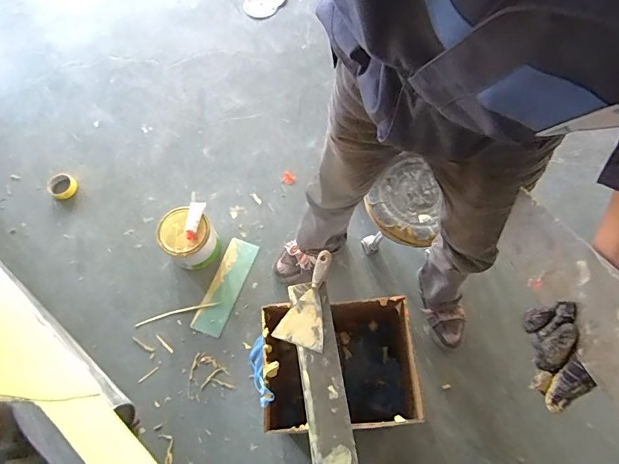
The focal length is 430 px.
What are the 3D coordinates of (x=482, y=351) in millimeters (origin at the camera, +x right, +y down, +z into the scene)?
(511, 354, 1271)

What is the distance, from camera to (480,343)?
4.171 ft

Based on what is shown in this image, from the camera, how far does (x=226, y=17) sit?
5.939 feet

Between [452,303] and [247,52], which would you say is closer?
[452,303]

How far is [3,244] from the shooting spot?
58.17 inches

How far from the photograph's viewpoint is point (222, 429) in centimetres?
121.4

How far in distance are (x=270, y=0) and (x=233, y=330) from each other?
1390 millimetres

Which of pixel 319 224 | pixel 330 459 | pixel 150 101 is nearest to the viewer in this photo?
pixel 330 459

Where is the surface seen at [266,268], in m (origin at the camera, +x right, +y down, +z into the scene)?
(-0.137, 0.117, 1.384)

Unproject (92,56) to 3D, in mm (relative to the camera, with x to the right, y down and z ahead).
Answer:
(-846, -686, 1685)

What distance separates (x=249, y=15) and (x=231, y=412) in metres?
1.55

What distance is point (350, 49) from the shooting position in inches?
20.08

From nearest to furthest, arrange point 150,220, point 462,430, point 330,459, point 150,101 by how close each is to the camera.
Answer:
point 330,459
point 462,430
point 150,220
point 150,101

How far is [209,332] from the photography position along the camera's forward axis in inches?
51.83

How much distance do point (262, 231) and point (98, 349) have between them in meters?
0.61

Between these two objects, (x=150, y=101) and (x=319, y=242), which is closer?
(x=319, y=242)

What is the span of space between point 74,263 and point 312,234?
834mm

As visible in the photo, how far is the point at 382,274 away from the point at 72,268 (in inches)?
39.92

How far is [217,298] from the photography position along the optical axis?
1.35 metres

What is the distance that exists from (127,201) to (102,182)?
0.424ft

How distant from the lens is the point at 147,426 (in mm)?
1207

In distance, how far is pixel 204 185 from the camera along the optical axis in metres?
1.52

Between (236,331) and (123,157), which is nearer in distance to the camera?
(236,331)
